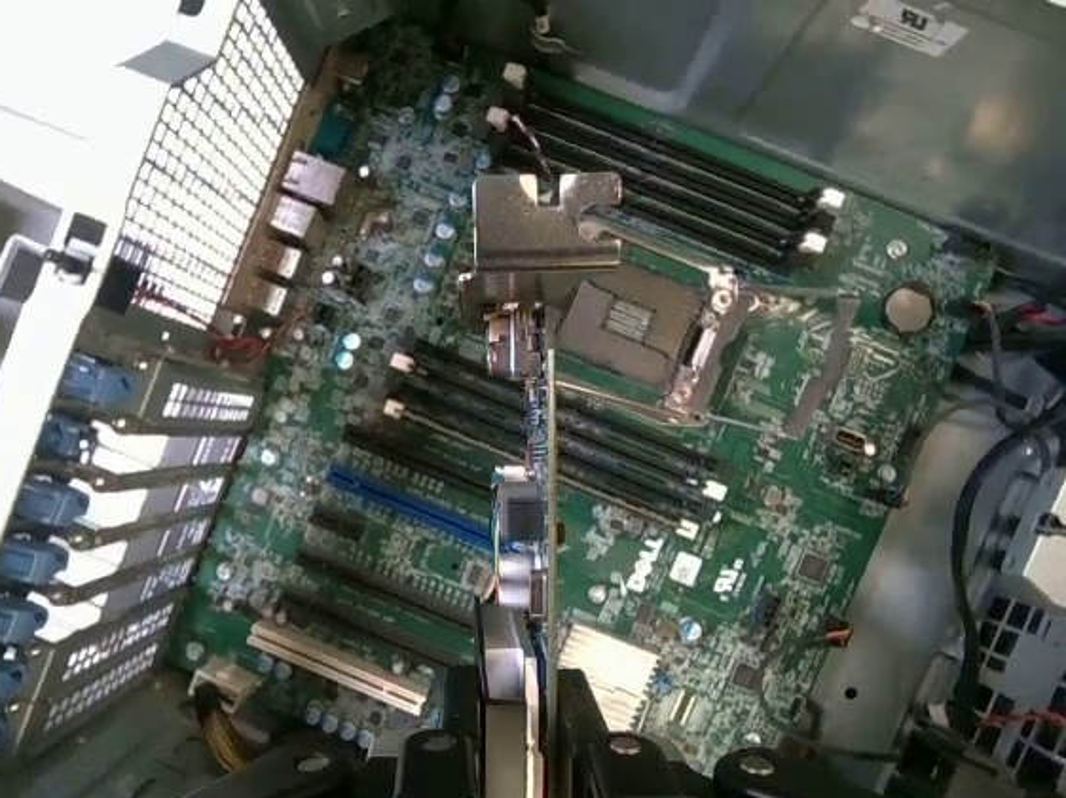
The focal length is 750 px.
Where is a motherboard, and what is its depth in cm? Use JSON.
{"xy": [721, 525], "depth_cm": 33.6}
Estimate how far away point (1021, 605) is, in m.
0.317
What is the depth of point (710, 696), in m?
0.339
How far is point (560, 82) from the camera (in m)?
0.333
